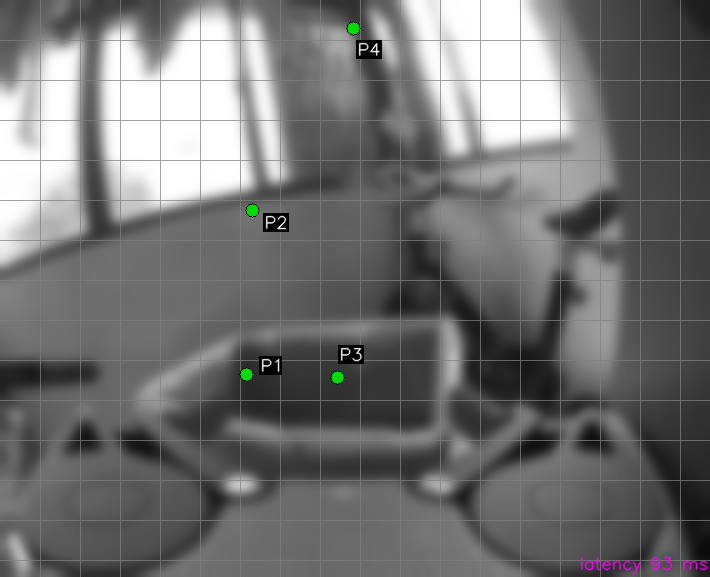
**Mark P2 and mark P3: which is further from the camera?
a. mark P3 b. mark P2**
b

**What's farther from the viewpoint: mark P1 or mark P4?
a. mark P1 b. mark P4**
b

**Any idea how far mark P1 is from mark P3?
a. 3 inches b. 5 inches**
b

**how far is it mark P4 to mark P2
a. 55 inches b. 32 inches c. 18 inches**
a

